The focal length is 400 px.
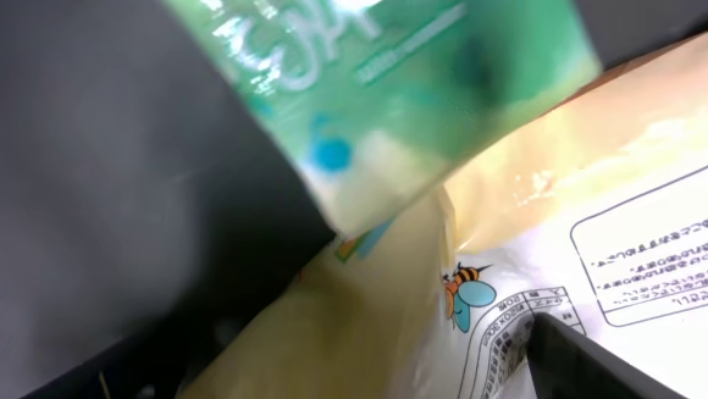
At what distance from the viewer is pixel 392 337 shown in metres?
0.08

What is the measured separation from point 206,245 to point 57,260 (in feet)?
0.11

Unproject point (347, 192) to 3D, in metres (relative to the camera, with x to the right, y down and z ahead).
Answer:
(-0.002, -0.002, 0.093)

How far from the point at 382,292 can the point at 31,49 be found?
0.08 meters

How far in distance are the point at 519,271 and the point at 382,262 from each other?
3.4 centimetres

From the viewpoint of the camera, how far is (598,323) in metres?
0.10

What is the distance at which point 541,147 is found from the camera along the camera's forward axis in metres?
0.09

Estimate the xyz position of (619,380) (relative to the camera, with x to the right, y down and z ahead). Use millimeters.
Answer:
(43, 29, 63)

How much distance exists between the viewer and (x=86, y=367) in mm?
68

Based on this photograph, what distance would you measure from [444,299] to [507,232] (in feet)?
0.07

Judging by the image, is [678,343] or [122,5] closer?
[122,5]

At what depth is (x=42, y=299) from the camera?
3.59 inches

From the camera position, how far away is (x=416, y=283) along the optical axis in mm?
87

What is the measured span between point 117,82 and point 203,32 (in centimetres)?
2.0

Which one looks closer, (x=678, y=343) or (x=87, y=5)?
(x=87, y=5)

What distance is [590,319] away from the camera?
9.6 cm

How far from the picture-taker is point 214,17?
3.05 inches

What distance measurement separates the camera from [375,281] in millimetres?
86

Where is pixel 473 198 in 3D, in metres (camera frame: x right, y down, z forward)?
(0.027, 0.000, 0.091)

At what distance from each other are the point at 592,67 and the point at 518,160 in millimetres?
28
